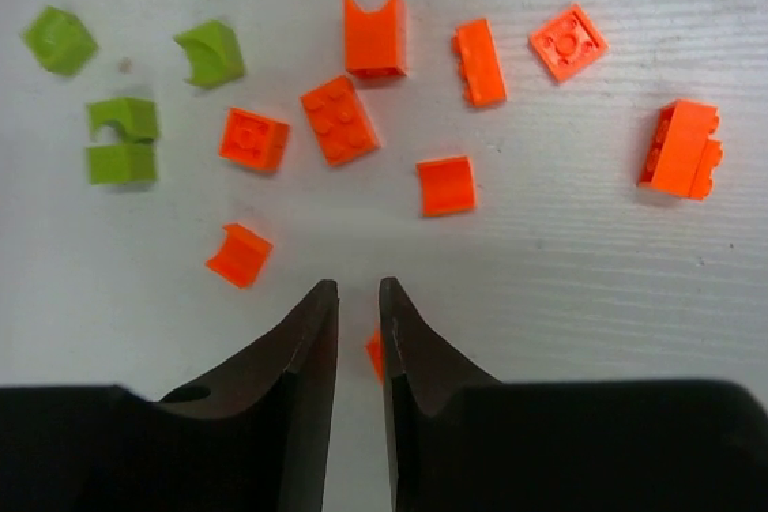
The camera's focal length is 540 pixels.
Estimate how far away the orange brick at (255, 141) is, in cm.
16.5
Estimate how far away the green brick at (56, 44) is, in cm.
18.7
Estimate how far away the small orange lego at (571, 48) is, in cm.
15.2
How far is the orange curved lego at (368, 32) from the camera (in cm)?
15.3
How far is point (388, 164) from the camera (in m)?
0.17
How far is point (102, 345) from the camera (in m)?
0.20
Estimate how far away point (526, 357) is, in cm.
16.6
